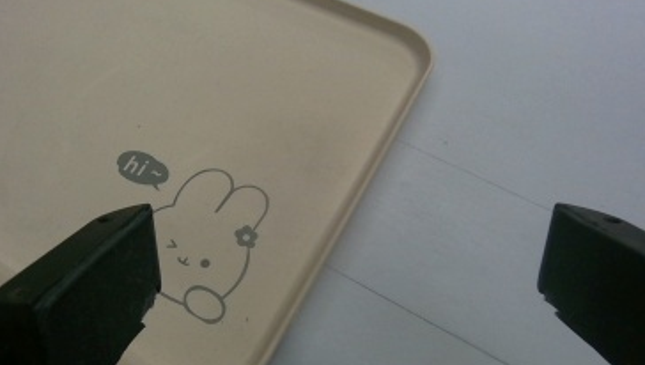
> Give me the depth of the spot at <55, 277>. [centimetres] Leave out the unit.
6.0
> Report the point-to-point distance between the spot at <167, 144> and the spot at <544, 335>. [centimetres] Leave out the unit.
22.0
> What is the range offset of the spot at <75, 52> behind the spot at <167, 144> in centimetres? Leave out the unit.
3.4
> Let me know whether the spot at <73, 23> is farther from the camera than 20 cm. Yes or no?
Yes
> Estimate the true distance between the spot at <73, 23> and the spot at <75, 52>. [centimetres] Leave out the unit.
3.3
> does the spot at <365, 61> sit closer to the lens than the spot at <544, 335> does
Yes or no?
No
> How far away does the spot at <548, 100> sit from the point where this was shot in centimetres? Leave out the unit.
26.3
